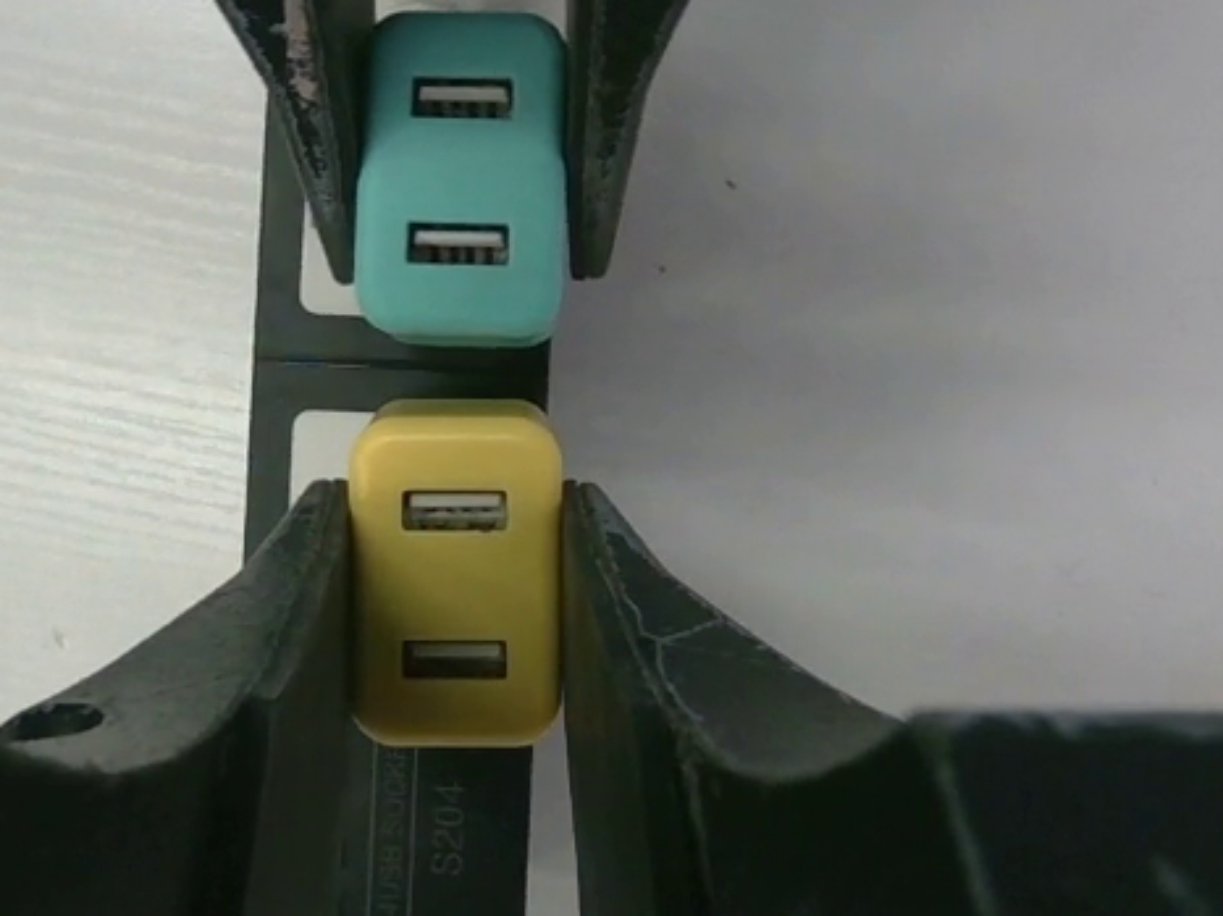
- The yellow plug at x=455, y=460 needs to end up where the teal plug at x=463, y=171 is; how far left/right, up/down and forward/back should it go by the camera's axes? Give it in centimetres. Count right and down and forward as positive.
= [0.1, -3.5, 0.5]
- Does the teal plug at x=463, y=171 have a width below 6 centimeters? (yes/no)
= Yes
